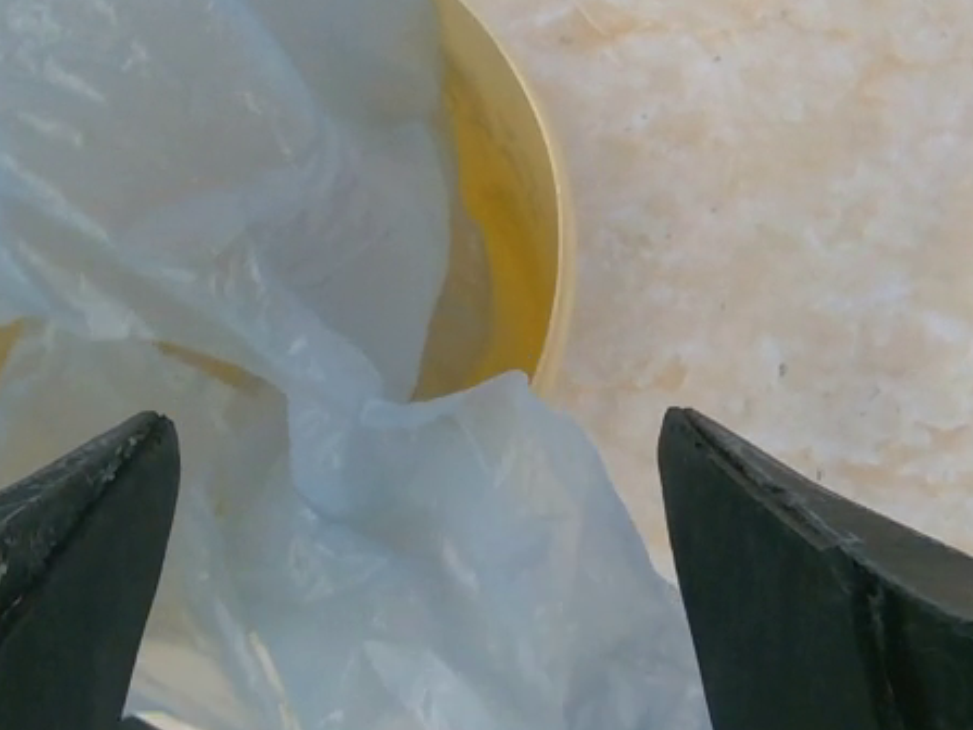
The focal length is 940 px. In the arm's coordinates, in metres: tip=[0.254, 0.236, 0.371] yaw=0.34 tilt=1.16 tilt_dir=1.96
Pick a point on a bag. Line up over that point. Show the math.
Bag: pixel (35, 179)
Spot straight below the gripper: (454, 467)
Error right in the image: about -0.079 m
Error up in the image: about 0.053 m
Image right, in the arm's axes = (cos(yaw), sin(yaw)) = (cos(0.34), sin(0.34)) = (0.943, 0.333)
Image up, in the arm's axes = (-sin(yaw), cos(yaw)) = (-0.333, 0.943)
Move = error right * image right + error up * image up = -0.079 * (0.943, 0.333) + 0.053 * (-0.333, 0.943) = (-0.092, 0.024) m
Target = tip + move = (0.254, 0.236) + (-0.092, 0.024) = (0.162, 0.260) m
Length of the move = sqrt((-0.092)^2 + 0.024^2) = 0.095 m
Already lined up (within 0.02 m)? 0.095 >= 0.02, so no
